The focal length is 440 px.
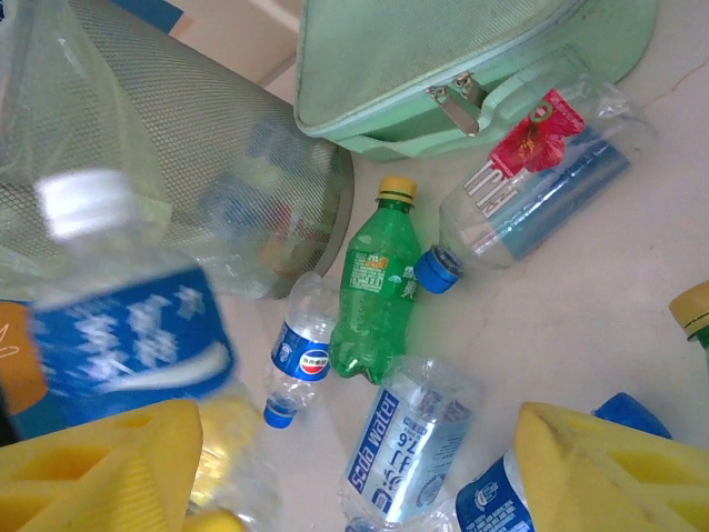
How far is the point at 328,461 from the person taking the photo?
1.337 ft

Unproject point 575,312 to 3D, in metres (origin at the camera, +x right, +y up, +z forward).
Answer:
(0.136, -0.029, 0.268)

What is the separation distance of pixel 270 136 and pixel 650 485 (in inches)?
14.30

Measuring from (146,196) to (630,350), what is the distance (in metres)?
0.313

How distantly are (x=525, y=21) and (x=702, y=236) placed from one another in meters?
0.145

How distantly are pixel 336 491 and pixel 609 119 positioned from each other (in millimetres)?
360

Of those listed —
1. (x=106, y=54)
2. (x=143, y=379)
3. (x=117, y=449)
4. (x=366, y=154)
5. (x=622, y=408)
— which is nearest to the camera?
(x=117, y=449)

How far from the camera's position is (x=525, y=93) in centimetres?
26.5

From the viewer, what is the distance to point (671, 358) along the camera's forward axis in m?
0.228

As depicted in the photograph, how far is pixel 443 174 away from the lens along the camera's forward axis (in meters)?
0.359

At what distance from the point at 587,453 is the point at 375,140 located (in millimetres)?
307

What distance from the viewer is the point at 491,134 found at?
290mm

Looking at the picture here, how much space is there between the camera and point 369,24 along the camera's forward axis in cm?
32.4

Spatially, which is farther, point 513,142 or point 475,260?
point 475,260

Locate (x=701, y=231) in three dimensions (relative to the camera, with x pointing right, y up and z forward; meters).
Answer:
(0.182, 0.018, 0.228)

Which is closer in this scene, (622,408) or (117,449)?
(117,449)

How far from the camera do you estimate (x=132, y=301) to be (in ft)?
0.498

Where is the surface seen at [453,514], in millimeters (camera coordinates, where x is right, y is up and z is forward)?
(69, -172, 300)

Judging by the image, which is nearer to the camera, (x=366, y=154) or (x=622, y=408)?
(x=622, y=408)

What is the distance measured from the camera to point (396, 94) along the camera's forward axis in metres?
0.288

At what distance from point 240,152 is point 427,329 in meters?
0.205

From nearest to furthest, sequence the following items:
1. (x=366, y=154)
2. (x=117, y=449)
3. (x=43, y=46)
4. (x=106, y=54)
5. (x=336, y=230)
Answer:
(x=117, y=449) → (x=43, y=46) → (x=106, y=54) → (x=366, y=154) → (x=336, y=230)

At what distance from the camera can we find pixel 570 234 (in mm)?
277
